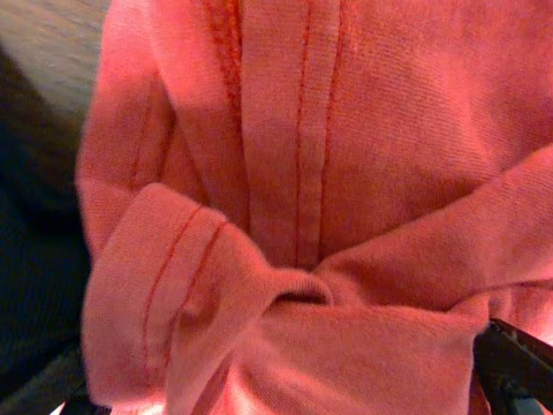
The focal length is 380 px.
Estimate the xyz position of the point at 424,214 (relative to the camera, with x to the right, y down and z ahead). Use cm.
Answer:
(3.8, 0.2, 9.3)

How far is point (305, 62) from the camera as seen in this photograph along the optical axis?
0.084 meters

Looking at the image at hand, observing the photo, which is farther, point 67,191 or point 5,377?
point 67,191

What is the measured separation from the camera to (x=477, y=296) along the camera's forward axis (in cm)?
8.9

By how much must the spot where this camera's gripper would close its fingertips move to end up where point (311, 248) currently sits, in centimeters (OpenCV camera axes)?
(0.4, -2.3, 0.2)

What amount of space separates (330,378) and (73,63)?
0.090m

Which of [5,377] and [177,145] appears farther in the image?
[177,145]

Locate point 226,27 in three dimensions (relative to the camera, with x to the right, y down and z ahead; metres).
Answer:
(-0.011, -0.041, 0.085)

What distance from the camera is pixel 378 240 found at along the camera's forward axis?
0.305ft

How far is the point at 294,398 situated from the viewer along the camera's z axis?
8.7cm

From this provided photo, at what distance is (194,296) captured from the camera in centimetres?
8.0

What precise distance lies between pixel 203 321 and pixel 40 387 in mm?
30

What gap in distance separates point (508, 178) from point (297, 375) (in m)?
0.069

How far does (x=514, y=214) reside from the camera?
0.086 meters

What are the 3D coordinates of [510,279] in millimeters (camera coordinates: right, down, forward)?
(58, 18, 88)

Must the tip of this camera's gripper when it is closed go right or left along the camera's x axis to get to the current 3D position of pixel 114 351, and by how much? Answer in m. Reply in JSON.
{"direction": "left", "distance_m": 0.040}

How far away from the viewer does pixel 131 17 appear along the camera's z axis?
84 mm

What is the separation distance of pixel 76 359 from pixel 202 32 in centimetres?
7.5

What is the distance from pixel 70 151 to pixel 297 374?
7.3cm

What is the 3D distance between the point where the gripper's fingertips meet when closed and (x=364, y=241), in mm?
31

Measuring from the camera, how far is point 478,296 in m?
0.088

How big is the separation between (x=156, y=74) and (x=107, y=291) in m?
0.050

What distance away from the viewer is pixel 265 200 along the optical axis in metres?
0.095
